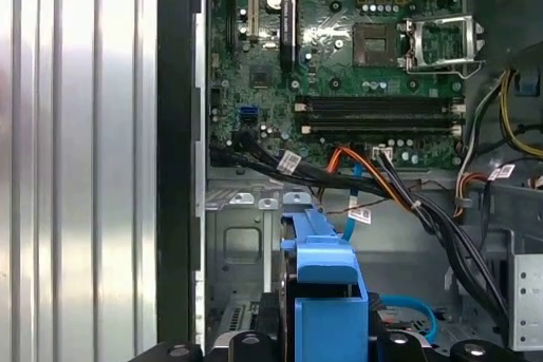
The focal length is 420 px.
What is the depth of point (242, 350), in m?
0.11
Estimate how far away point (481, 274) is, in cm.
31.4
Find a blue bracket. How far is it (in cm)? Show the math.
Position in the image: (331, 324)
Endpoints: (295, 304), (366, 298)
Apparent size = √((366 − 295)² + (304 − 298)²) = 71 px
True size ≈ 2.2 cm
Distance = focal length × true size ÷ apparent size = 420 × 2.2 ÷ 71 = 13.0 cm
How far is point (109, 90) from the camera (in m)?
0.42
